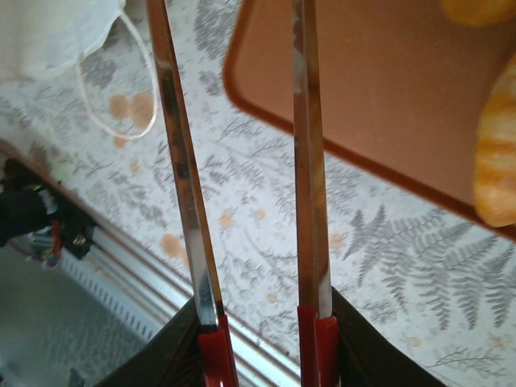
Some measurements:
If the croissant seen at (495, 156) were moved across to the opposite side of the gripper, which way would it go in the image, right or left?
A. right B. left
B
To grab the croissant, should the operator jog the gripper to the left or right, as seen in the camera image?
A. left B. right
B
